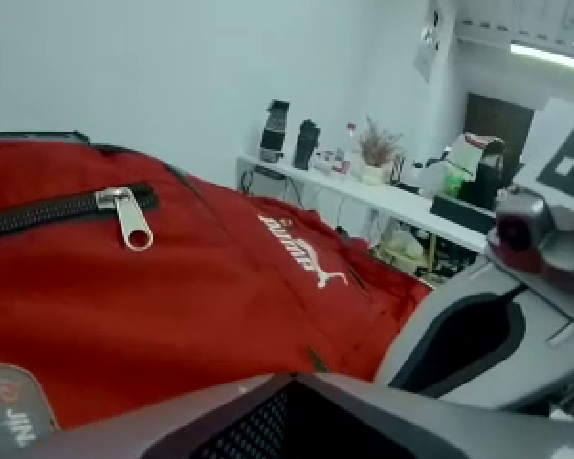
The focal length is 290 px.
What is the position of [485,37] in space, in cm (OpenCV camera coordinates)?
(243.1, -237.8, 279.0)

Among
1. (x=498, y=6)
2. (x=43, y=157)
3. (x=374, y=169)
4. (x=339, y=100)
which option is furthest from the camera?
(x=498, y=6)

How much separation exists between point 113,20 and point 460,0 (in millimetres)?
3547

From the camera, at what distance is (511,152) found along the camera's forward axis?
451.5 centimetres

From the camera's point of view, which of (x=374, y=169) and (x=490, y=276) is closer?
(x=490, y=276)

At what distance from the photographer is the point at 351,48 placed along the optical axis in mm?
1483

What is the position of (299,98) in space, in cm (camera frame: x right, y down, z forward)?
(6.1, -63.3, 132.7)

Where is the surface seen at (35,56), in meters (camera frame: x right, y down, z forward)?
(-0.611, -0.431, 0.510)

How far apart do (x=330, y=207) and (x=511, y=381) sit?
158.7 centimetres

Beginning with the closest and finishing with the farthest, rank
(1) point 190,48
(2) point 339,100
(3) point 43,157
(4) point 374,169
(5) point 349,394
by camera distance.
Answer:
(5) point 349,394 < (3) point 43,157 < (1) point 190,48 < (4) point 374,169 < (2) point 339,100

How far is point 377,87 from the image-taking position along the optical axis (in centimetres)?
170.5

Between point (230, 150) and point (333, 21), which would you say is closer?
point (230, 150)

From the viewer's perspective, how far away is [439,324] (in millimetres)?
136

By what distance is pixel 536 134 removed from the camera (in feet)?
14.019

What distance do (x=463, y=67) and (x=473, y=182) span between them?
2650 mm

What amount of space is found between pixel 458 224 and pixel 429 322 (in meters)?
0.880

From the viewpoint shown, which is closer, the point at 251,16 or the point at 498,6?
the point at 251,16

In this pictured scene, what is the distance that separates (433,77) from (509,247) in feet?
8.224

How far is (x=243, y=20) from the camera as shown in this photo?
0.924m

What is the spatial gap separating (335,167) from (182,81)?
2.020 feet

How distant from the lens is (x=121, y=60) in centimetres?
68.5

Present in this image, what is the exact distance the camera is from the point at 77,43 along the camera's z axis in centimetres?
57.6

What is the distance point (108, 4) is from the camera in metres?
0.586
